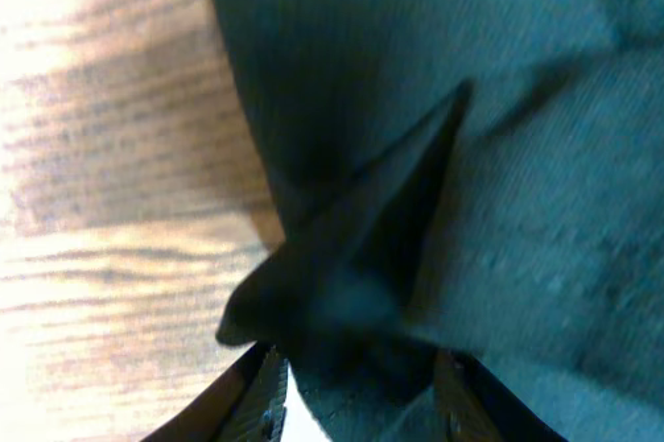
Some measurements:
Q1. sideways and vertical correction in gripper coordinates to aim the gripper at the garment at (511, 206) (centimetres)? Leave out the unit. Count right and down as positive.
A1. (+3.8, -2.5)

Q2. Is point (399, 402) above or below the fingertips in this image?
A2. below

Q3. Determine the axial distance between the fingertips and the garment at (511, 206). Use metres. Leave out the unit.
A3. 0.026

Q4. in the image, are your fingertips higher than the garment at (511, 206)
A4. no

